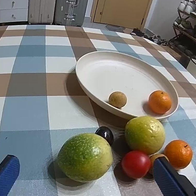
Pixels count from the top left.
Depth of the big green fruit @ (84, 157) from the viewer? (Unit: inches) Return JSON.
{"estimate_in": 5.2}
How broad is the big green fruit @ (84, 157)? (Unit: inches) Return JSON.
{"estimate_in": 1.9}
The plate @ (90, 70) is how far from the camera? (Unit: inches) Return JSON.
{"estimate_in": 11.9}
